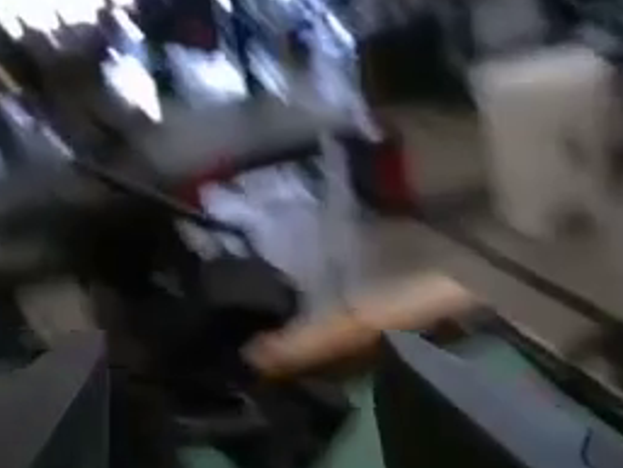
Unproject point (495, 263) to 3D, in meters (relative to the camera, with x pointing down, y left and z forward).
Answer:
(0.106, -0.652, 3.046)

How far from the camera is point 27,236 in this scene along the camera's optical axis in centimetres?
128.7

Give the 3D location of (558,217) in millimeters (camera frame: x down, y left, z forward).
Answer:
(-66, -927, 3247)

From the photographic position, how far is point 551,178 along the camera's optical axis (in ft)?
10.446

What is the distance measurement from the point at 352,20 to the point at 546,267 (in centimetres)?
243.9

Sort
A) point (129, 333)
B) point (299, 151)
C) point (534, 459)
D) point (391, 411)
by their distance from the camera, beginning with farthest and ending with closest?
1. point (299, 151)
2. point (129, 333)
3. point (391, 411)
4. point (534, 459)

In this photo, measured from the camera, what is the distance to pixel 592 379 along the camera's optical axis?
77.1cm

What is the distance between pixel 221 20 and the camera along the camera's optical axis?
5.126 feet

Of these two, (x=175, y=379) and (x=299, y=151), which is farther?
(x=299, y=151)

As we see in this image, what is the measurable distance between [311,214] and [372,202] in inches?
10.93

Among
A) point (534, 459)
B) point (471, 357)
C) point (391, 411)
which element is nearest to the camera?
point (534, 459)

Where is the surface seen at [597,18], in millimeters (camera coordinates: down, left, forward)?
(-1254, -1619, 4902)

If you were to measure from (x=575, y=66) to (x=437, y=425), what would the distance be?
3.216m

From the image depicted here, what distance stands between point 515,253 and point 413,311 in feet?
7.378

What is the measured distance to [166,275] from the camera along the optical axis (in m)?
0.447

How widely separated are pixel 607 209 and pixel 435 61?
194.2 centimetres

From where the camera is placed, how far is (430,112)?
16.590 ft

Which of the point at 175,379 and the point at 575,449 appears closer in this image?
the point at 575,449

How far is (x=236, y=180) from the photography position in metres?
1.260

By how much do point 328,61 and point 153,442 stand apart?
15.138ft

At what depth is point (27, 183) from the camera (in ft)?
4.898

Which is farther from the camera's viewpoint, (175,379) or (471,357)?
(471,357)

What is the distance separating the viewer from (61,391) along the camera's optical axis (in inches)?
3.18
